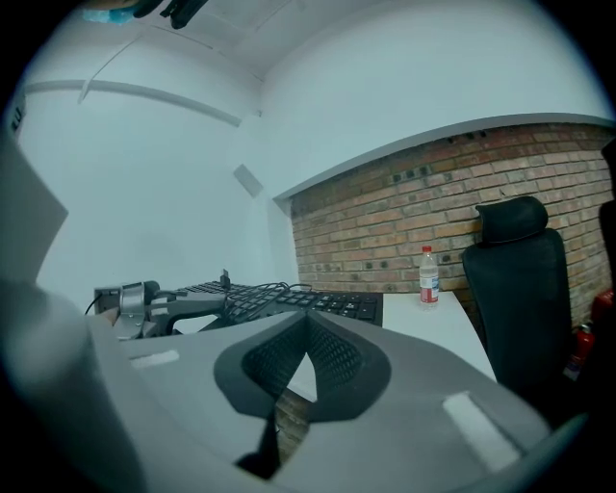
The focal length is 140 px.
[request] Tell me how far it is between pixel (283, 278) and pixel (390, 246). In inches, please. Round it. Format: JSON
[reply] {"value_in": 29}
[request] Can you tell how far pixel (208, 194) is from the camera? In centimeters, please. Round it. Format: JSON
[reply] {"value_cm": 86}
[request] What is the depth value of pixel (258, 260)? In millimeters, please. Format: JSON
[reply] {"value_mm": 1040}
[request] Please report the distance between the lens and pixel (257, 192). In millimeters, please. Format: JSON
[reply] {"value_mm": 1100}
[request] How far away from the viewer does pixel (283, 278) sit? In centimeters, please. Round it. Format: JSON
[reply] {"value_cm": 102}
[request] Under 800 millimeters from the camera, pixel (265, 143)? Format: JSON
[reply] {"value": false}
